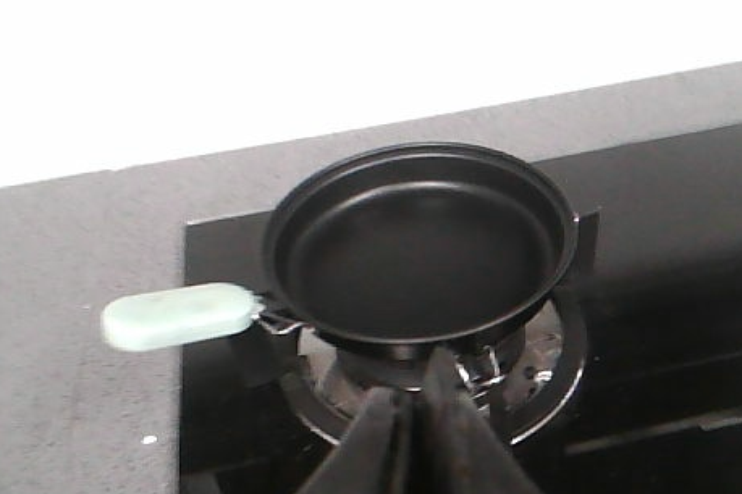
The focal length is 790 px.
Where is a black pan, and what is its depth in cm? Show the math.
Pixel: (409, 249)
Endpoints: (265, 251), (574, 251)
Span in the image = 574 - 265 = 309 px
Actual span: about 15.9 cm
Distance = focal length * actual span / span in the image = 790 * 15.9 / 309 = 40.7 cm
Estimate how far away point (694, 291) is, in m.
0.479
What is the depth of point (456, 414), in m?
0.108
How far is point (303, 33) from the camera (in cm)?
61.4
